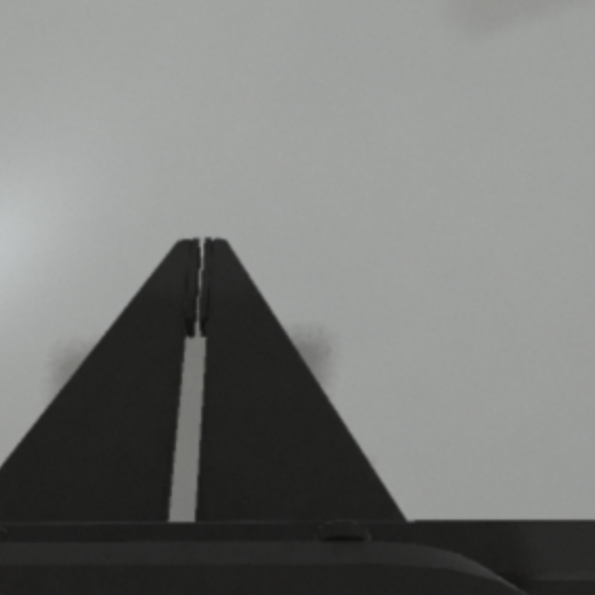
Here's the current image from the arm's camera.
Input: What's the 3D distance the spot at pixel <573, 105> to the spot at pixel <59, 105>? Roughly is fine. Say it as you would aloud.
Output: Four inches
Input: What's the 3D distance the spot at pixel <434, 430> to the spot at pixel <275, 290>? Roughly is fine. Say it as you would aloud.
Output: Two inches
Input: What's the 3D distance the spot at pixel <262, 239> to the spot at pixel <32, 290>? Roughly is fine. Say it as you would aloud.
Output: Three inches
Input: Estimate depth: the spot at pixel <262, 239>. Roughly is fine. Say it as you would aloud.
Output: Six inches
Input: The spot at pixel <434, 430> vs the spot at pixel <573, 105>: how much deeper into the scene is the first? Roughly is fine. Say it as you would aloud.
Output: Three inches
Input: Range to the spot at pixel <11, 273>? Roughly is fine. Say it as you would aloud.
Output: Seven inches
